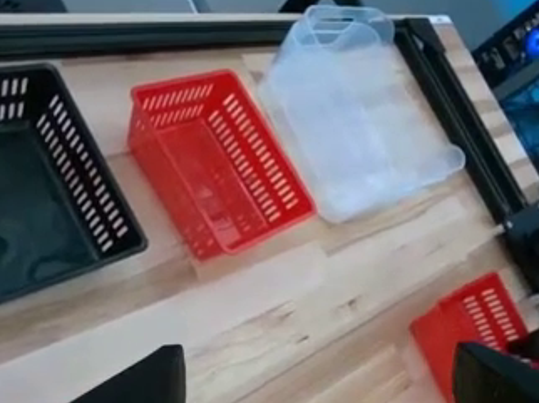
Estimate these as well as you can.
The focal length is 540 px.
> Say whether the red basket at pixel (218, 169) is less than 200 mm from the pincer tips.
No
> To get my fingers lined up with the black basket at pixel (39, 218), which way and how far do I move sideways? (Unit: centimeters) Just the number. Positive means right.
-18.3
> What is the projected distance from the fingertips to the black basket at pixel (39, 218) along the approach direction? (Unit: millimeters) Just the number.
296
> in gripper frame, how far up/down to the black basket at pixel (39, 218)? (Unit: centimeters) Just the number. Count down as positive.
4.2
